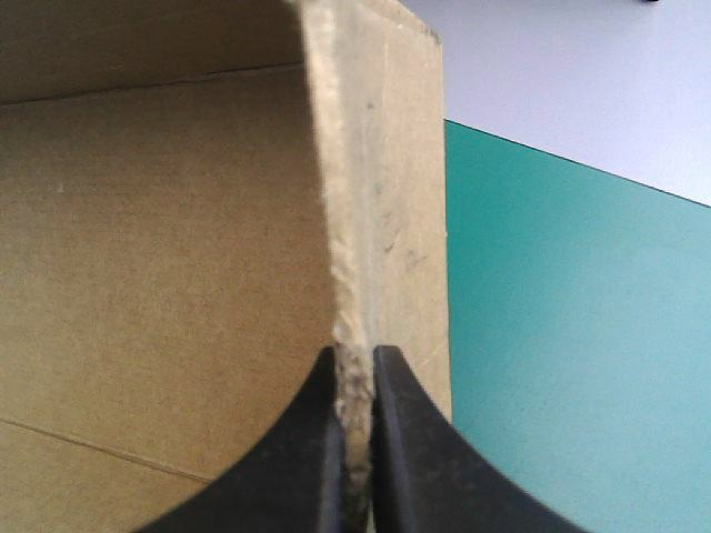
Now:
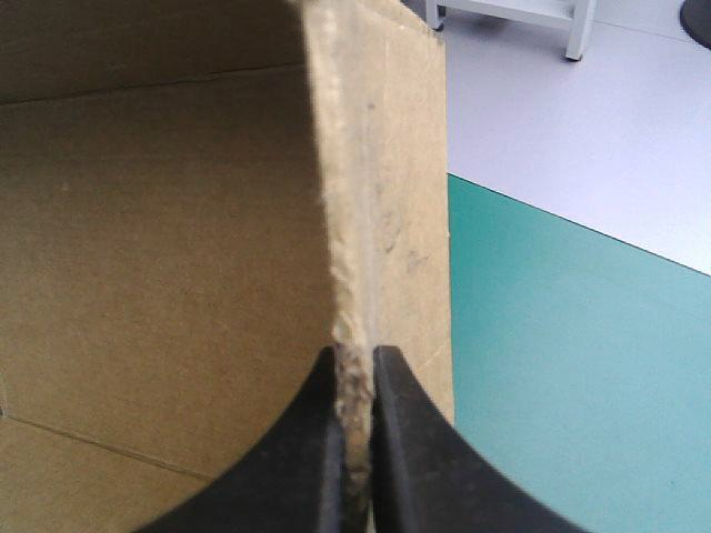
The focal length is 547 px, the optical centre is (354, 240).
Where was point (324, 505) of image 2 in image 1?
on the gripper
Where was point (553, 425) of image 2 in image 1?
[630, 433]
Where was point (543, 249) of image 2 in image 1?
[615, 221]
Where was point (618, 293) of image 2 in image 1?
[708, 271]
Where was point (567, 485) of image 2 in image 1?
[646, 505]
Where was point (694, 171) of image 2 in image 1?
out of view
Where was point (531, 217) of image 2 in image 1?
[599, 183]
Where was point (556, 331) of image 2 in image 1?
[631, 319]
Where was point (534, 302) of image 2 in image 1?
[605, 285]
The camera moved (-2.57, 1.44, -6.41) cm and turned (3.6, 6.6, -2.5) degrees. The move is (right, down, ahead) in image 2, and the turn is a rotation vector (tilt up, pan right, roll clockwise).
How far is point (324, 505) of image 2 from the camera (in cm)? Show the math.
In image 1: it moves with the camera, so can't triangulate
Depth ≈ 6.4 cm
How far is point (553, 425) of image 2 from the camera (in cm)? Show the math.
In image 1: (630, 433)
Lens distortion: small
Without the rotation = (630, 433) rotated by (-3.6, -6.6, 2.5) degrees = (552, 472)
Shift in y = 472 − 425 = 47 px
Pixels from centre = 472 − 240 = 232 px
Depth = (focal length × move down − pixels from centre × move ahead) / shift = (547 × 1.44 − 232 × (-6.41)) / 47 = (787.68 − (-1487.12)) / 47 = 2274.8 / 47 = 48.4 cm
